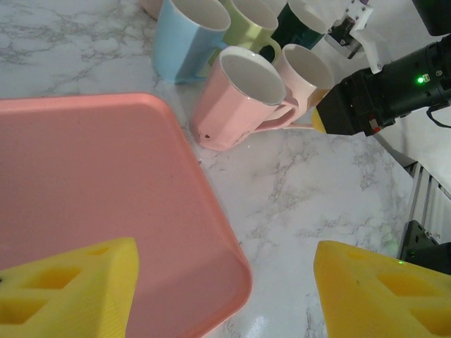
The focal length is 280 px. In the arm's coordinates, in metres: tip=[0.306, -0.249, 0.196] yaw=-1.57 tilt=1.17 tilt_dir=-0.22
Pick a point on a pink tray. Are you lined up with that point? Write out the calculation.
Pink tray: pixel (97, 168)
Going straight down, the gripper lands at: (127, 310)
Error right in the picture: about -0.056 m
Error up in the picture: about 0.124 m
Picture right, in the arm's axes = (cos(yaw), sin(yaw)) = (cos(-1.57), sin(-1.57)) = (0.001, -1.000)
Picture up, in the arm's axes = (-sin(yaw), cos(yaw)) = (1.000, 0.001)
Move = error right * picture right + error up * picture up = -0.056 * (0.001, -1.000) + 0.124 * (1.000, 0.001) = (0.124, 0.056) m
Goal = tip + move = (0.306, -0.249) + (0.124, 0.056) = (0.430, -0.193) m
Distance to move = sqrt(0.124^2 + 0.056^2) = 0.136 m
Lined up (within 0.02 m)? 0.136 >= 0.02, so no
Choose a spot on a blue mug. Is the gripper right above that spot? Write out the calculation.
Blue mug: pixel (192, 27)
Going straight down, the gripper lands at: (127, 310)
Error right in the picture: about -0.006 m (measured in the arm's xy plane; from this camera angle, the point appears right of the landing spot)
Error up in the picture: about 0.273 m
Picture right, in the arm's axes = (cos(yaw), sin(yaw)) = (cos(-1.57), sin(-1.57)) = (0.001, -1.000)
Picture up, in the arm's axes = (-sin(yaw), cos(yaw)) = (1.000, 0.001)
Move = error right * picture right + error up * picture up = -0.006 * (0.001, -1.000) + 0.273 * (1.000, 0.001) = (0.273, 0.006) m
Goal = tip + move = (0.306, -0.249) + (0.273, 0.006) = (0.579, -0.243) m
Distance to move = sqrt(0.273^2 + 0.006^2) = 0.273 m
Lined up (within 0.02 m)? 0.273 >= 0.02, so no
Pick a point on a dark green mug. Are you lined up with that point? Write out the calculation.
Dark green mug: pixel (301, 27)
Going straight down, the gripper lands at: (127, 310)
Error right in the picture: about 0.165 m
Error up in the picture: about 0.404 m
Picture right, in the arm's axes = (cos(yaw), sin(yaw)) = (cos(-1.57), sin(-1.57)) = (0.001, -1.000)
Picture up, in the arm's axes = (-sin(yaw), cos(yaw)) = (1.000, 0.001)
Move = error right * picture right + error up * picture up = 0.165 * (0.001, -1.000) + 0.404 * (1.000, 0.001) = (0.404, -0.165) m
Goal = tip + move = (0.306, -0.249) + (0.404, -0.165) = (0.710, -0.414) m
Distance to move = sqrt(0.404^2 + (-0.165)^2) = 0.436 m
Lined up (within 0.02 m)? 0.436 >= 0.02, so no
